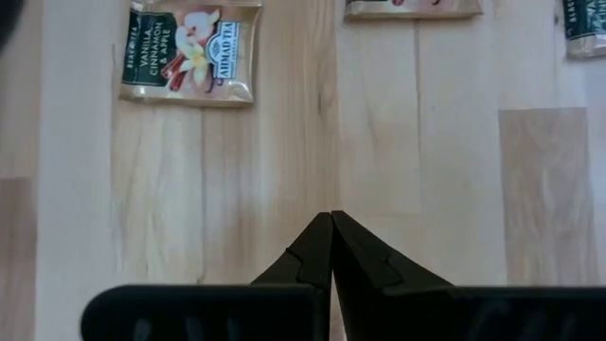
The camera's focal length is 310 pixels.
Let me know the depth of the spot at pixel (497, 159).
16.6 cm
Let me know the depth of the spot at pixel (206, 282).
17.0 cm
Let me know the depth of the spot at pixel (453, 226).
16.5 cm
Let me know the depth of the spot at pixel (424, 83).
17.0 cm
